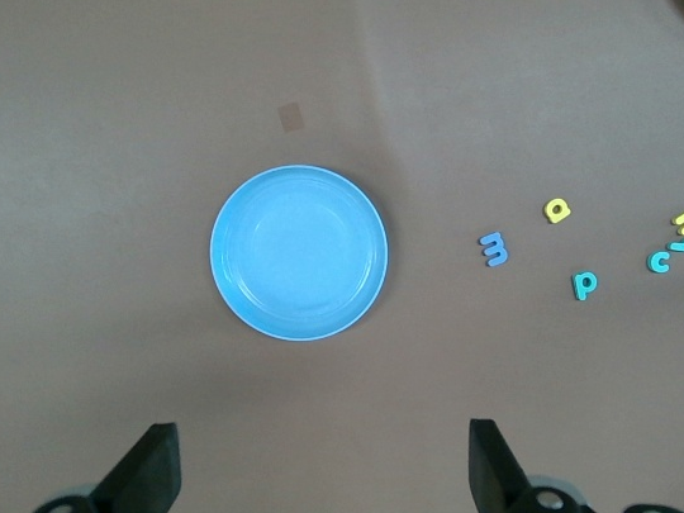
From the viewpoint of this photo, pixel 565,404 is 0.590 metres away.
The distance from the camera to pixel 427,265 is 0.573 metres.
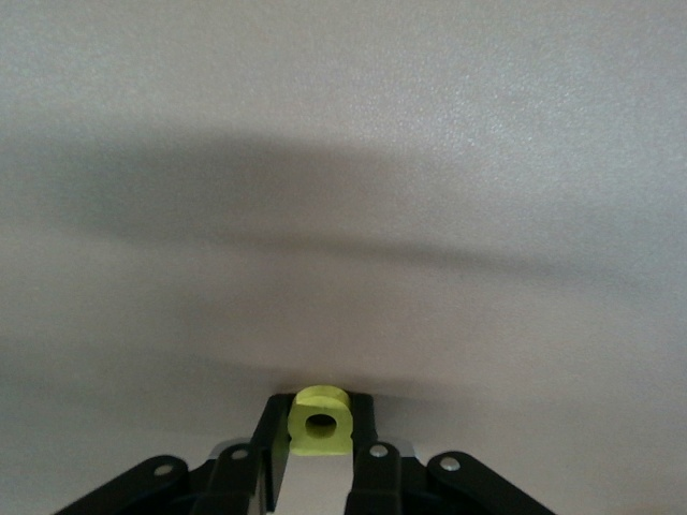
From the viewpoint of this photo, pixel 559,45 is 0.123 metres away.
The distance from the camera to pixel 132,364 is 0.153 metres.
